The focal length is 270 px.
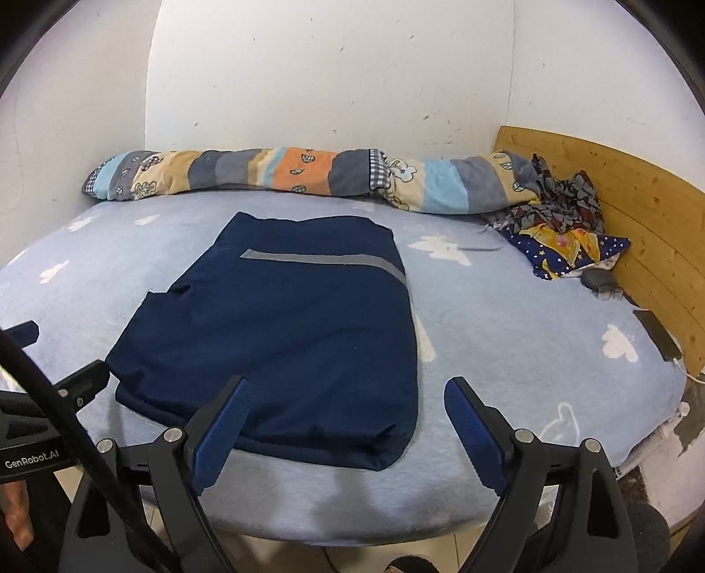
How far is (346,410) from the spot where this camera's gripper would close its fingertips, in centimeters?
5.9

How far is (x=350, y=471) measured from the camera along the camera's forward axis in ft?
0.59

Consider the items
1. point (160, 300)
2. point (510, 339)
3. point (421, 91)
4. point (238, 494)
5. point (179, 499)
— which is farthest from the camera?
point (421, 91)

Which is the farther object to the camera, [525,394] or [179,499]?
[525,394]

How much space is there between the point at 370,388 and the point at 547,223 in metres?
0.66

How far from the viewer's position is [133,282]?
321 mm

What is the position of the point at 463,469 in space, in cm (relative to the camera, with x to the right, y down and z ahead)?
(9.7, 14.0, 18.1)

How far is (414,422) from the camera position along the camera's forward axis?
18.0 centimetres

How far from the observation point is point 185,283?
24.9 cm

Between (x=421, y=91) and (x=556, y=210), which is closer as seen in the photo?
(x=556, y=210)

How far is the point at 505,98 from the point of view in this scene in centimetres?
94.1

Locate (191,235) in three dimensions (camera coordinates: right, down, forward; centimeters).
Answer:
(-31.2, -13.5, 46.7)

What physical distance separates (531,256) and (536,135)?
0.79 metres

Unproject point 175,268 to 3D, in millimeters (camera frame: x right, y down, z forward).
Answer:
(-270, -54, 362)

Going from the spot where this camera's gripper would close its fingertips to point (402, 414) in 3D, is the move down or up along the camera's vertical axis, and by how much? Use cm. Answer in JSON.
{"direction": "down", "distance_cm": 4.0}

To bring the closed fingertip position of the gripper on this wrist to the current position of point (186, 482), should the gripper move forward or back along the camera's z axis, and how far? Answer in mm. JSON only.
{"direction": "back", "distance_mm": 79}

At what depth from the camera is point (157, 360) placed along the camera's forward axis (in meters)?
0.18

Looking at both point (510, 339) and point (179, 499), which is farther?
point (510, 339)

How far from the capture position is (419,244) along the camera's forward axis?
513 mm

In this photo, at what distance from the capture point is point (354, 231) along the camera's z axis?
1.215 ft

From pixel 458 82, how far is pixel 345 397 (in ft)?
4.88

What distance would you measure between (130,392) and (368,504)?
219 mm

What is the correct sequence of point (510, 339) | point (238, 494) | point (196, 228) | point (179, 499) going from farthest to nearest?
1. point (196, 228)
2. point (510, 339)
3. point (238, 494)
4. point (179, 499)

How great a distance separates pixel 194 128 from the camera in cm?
101.4

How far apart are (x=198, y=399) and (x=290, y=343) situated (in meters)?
0.09

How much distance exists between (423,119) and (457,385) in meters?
1.39

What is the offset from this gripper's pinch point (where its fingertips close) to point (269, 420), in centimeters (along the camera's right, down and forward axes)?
(-5.7, 4.8, 4.7)
